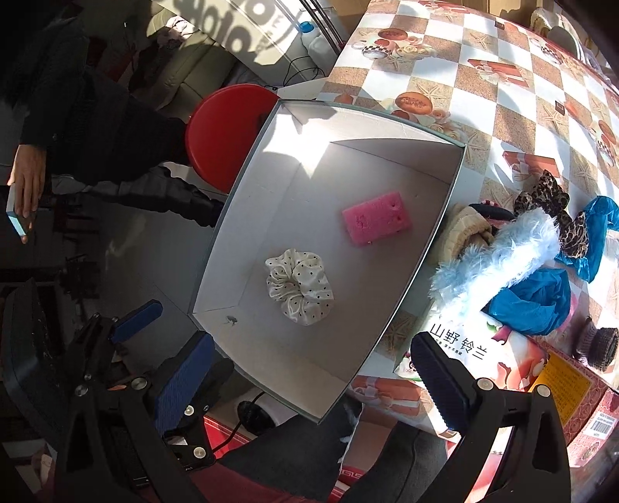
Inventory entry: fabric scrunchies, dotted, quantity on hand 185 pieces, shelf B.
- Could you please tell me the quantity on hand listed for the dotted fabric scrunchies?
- The entry lists 185 pieces on hand.
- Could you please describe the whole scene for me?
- An open, pale box holds a pink block and a light scrunchie with dark dots, and it sits beside a table with a checked, seashell-patterned cloth. Fluffy, blue and leopard-print items are piled on the table near some printed packaging. Black gripper jaws show at the bottom of the view, and a person in dark clothes stands on the left.
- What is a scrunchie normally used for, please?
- Tying back hair
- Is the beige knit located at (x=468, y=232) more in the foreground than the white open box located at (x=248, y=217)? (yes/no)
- Yes.
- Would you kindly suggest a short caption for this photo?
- Robot gripper above an open box
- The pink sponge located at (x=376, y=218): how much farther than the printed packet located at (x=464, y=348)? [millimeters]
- Roughly 79 millimeters.
